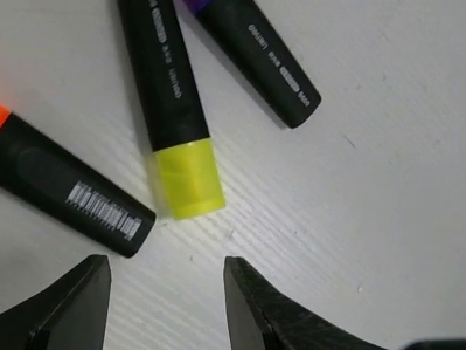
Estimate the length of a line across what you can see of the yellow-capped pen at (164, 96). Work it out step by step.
Physical size ≈ 2.4 cm
Opposite edges: (142, 102), (196, 89)
Size in the image = √((196 − 142)² + (102 − 89)²) = 56 px
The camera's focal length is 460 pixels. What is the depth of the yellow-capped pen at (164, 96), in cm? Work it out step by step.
Distance = focal length × physical size ÷ size in the image = 460 × 2.4 ÷ 56 = 19.7 cm
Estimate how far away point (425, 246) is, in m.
0.274
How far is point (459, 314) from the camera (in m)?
0.288
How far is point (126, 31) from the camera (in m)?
0.193
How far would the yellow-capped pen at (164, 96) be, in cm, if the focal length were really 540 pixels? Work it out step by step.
Distance = focal length × physical size ÷ size in the image = 540 × 2.4 ÷ 56 = 23.1 cm
